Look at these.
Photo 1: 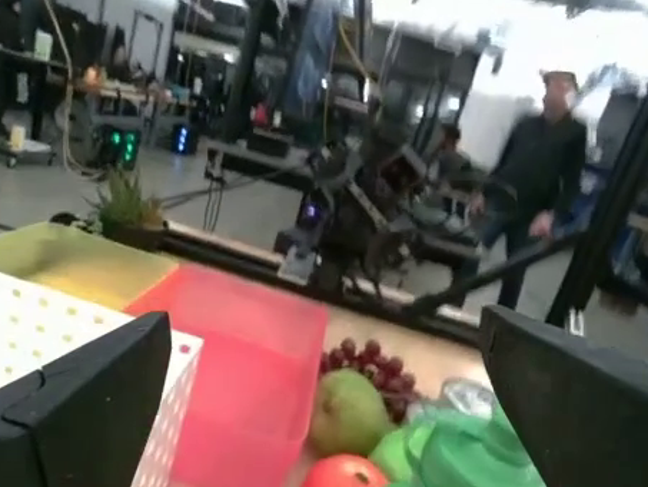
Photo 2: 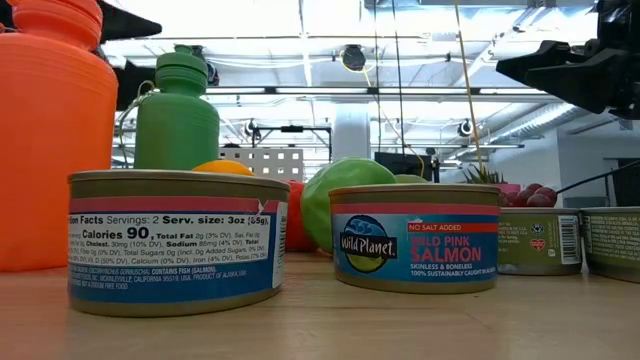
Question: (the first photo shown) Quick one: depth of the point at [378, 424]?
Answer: Maybe 388 mm.

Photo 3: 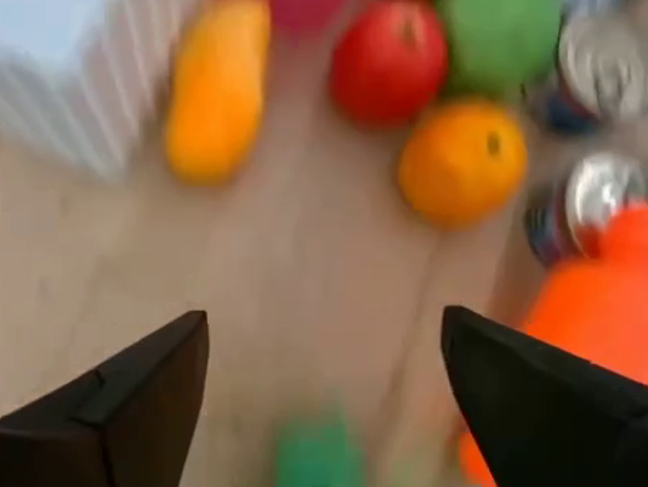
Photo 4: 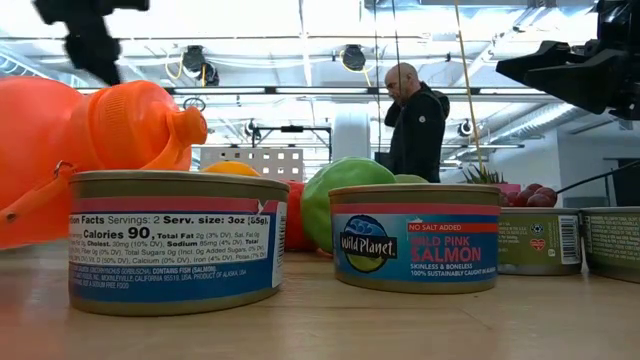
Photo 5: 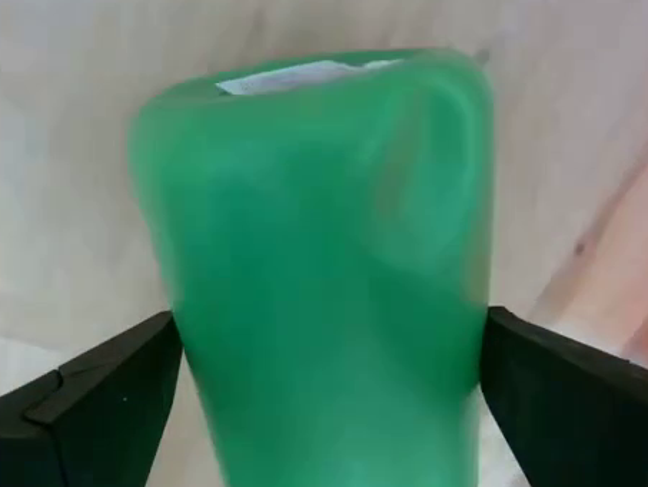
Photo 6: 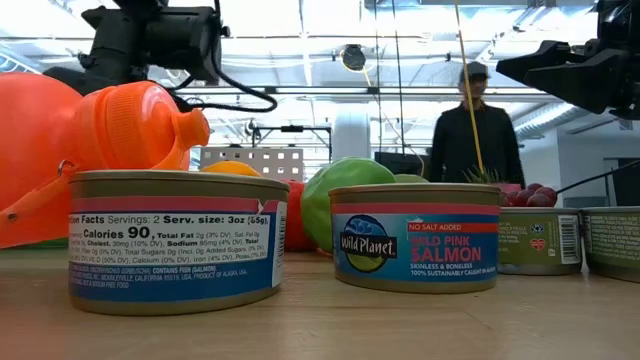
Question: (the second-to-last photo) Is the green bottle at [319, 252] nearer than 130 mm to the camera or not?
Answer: yep

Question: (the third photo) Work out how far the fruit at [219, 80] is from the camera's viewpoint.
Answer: Estimated at 247 mm.

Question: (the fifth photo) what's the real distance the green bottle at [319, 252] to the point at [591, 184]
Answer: Around 111 mm.

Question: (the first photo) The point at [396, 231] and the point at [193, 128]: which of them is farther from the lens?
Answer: I think the point at [193, 128].

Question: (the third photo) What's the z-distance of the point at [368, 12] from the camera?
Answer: I'd estimate 273 mm.

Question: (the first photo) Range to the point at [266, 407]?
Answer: It's about 448 mm away.

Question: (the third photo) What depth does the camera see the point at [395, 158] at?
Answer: It's about 322 mm away.

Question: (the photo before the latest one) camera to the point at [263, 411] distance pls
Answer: Close to 100 mm.

